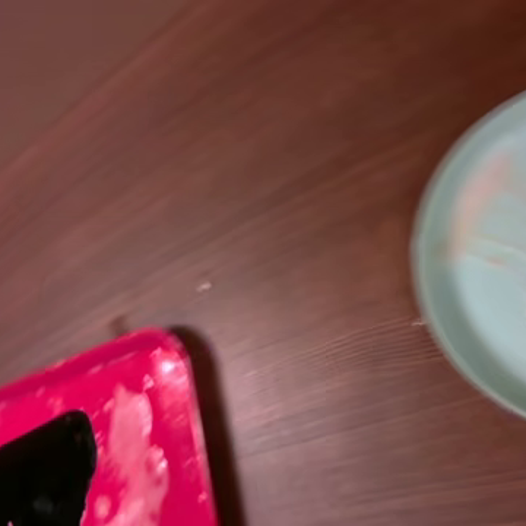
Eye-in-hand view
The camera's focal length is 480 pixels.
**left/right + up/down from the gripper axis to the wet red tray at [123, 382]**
Left 6.8 inches, then down 7.6 inches.

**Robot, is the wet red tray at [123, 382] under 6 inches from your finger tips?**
No.

